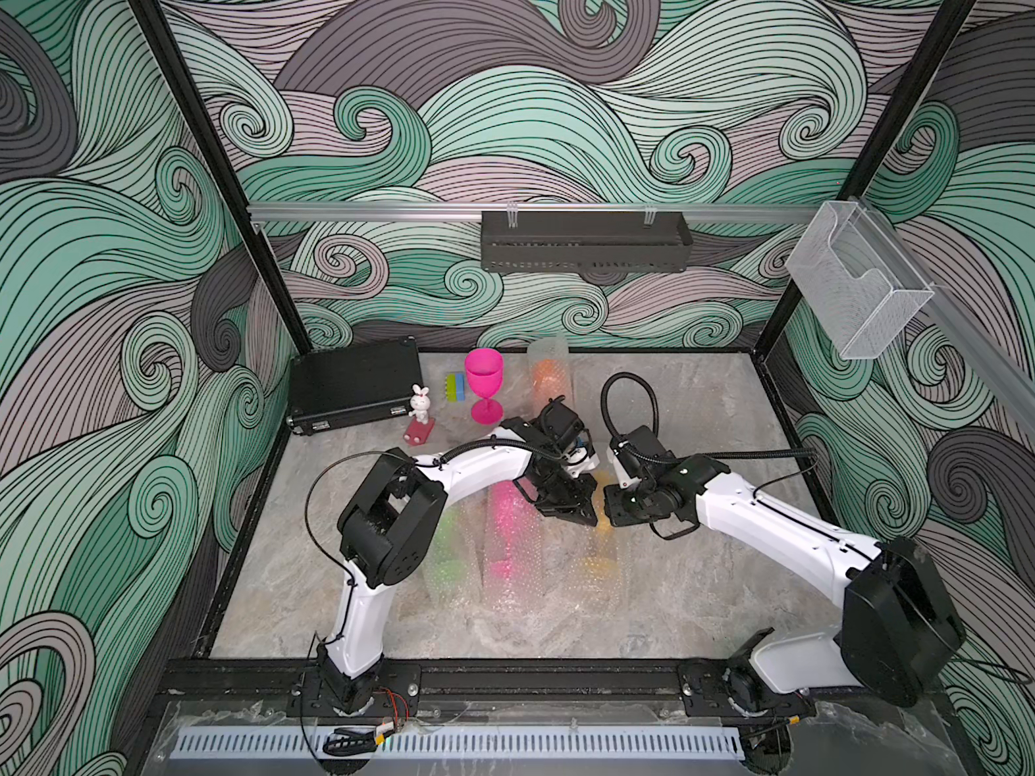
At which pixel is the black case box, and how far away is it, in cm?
(379, 379), 116.0 cm
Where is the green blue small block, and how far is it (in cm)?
(453, 385), 116.4 cm
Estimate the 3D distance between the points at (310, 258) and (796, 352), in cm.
115.2
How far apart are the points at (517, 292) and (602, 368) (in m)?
0.287
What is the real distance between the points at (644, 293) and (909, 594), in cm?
82.2
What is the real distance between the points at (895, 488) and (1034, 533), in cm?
22.6
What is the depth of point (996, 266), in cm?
67.4
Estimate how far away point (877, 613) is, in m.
0.409
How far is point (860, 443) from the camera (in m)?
0.939
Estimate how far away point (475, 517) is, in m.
0.946
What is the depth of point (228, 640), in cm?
80.2
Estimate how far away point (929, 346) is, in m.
0.783
